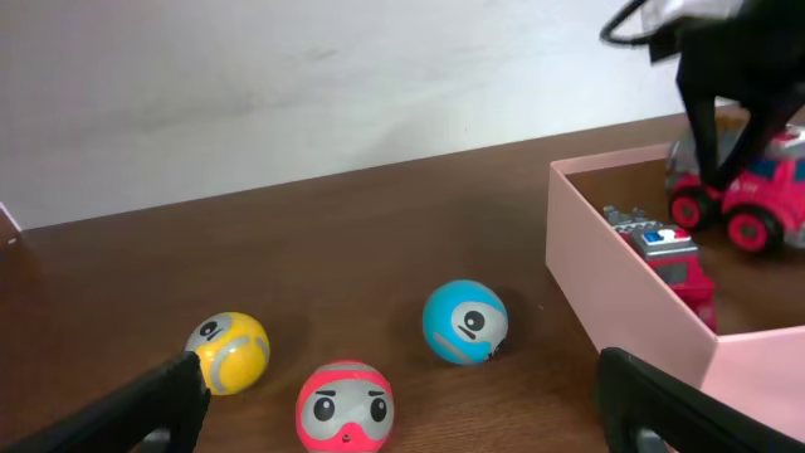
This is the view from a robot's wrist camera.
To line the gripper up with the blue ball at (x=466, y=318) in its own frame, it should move 40 millimeters to the right and 97 millimeters down.
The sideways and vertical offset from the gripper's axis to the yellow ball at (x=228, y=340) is 119 millimeters to the left and 119 millimeters down.
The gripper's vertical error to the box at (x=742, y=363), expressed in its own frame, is 56 millimeters down.
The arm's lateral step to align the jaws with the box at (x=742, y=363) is 146 millimeters to the right.
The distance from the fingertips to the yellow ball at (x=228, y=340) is 221 millimeters.
